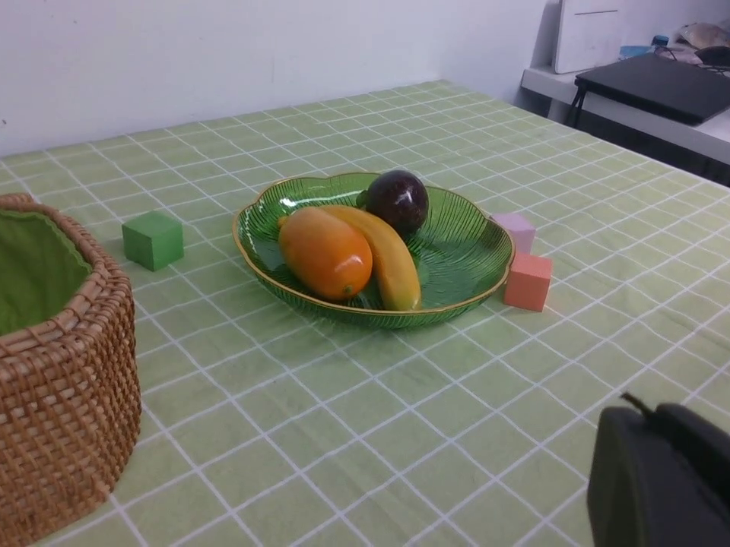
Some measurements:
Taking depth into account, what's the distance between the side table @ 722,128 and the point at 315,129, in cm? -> 64.1 cm
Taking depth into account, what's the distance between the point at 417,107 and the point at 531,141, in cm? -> 18.1 cm
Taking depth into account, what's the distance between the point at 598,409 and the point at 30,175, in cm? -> 60.3 cm
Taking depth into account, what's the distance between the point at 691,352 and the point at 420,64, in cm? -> 67.9 cm
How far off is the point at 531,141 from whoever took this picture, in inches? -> 37.1 in
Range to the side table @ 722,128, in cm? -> 106.4 cm
